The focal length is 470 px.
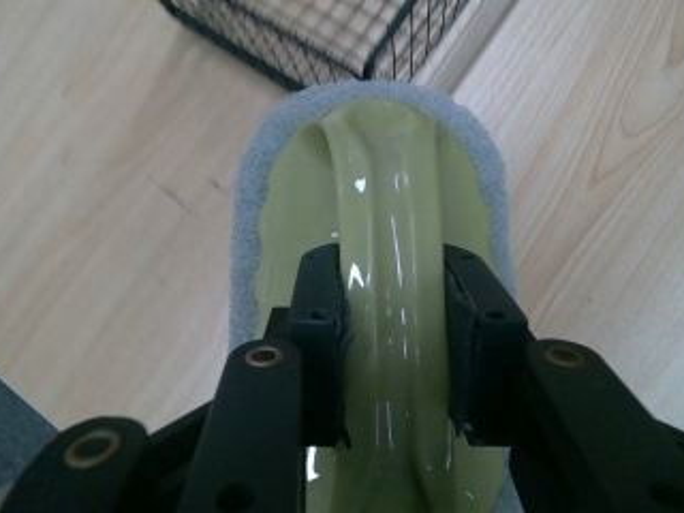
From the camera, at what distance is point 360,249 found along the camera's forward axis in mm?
91

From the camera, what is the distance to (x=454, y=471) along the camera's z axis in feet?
0.284

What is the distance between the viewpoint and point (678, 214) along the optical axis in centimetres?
22.7

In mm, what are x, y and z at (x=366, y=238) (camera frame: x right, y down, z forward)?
(5, -4, 92)

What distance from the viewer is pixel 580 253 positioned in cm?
23.2

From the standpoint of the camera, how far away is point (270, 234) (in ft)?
0.407

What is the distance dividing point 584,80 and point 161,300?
0.839 ft

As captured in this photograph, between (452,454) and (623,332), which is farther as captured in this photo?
(623,332)

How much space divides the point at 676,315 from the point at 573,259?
0.053m

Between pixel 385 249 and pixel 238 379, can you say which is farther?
pixel 385 249

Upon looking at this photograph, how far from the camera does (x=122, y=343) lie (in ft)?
0.857

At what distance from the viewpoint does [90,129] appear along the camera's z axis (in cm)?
27.5

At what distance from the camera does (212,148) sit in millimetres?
264

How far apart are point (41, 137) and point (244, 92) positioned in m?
0.130

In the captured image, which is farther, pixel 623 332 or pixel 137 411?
pixel 137 411

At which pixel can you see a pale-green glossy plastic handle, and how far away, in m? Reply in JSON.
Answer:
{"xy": [390, 278], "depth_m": 0.090}

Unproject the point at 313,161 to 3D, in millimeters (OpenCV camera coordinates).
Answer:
(-7, -23, 114)
